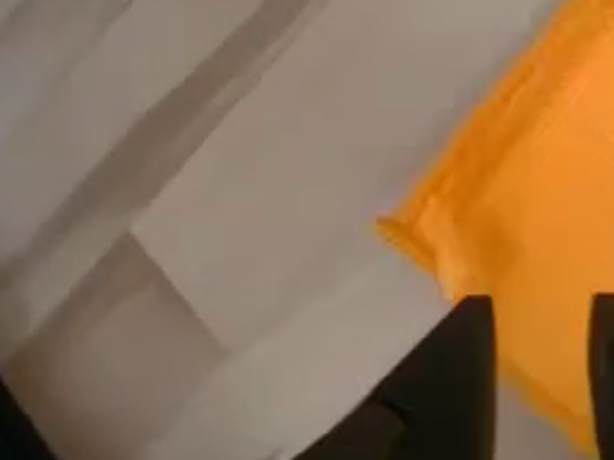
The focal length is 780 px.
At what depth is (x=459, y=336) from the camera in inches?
3.47

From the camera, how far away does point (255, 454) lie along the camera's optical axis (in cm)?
20.5

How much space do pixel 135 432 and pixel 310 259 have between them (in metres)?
0.068

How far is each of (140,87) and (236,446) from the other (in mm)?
102

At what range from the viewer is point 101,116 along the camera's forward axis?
9.18 inches

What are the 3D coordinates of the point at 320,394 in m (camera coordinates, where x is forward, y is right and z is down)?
(0.199, 0.004, 0.041)

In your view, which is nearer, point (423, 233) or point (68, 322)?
point (423, 233)

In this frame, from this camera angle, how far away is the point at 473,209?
0.182m

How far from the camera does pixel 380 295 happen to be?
19.3 cm

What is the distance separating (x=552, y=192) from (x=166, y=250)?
0.346 feet

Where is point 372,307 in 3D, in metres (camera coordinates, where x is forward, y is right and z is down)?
(0.194, 0.017, 0.019)

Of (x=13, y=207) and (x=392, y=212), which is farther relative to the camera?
(x=13, y=207)

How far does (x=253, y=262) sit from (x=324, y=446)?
0.144 m

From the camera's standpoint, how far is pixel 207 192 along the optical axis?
0.216m

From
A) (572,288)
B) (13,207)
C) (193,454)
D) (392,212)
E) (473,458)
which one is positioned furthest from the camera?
(13,207)

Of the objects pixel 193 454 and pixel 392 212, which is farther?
pixel 193 454

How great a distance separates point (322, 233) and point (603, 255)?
71 mm

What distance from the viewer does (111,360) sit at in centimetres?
22.6

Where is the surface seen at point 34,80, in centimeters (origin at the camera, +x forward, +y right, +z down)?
(24.4, -7.8, -4.4)

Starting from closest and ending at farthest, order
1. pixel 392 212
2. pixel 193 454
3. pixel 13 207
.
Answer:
pixel 392 212 < pixel 193 454 < pixel 13 207

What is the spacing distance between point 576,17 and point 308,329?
3.99 inches

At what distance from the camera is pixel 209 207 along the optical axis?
21.6 cm

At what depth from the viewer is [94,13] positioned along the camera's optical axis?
0.237m
